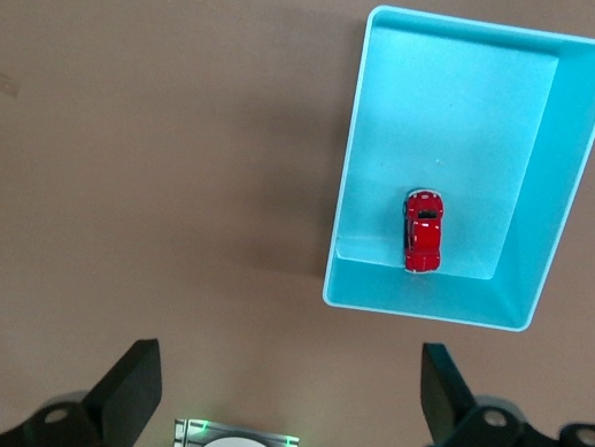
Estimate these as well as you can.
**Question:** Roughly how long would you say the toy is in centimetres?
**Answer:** approximately 10.5 cm

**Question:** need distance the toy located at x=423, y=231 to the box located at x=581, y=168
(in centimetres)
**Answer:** approximately 18.5 cm

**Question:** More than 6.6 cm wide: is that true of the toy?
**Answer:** no

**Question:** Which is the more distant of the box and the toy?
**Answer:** the toy

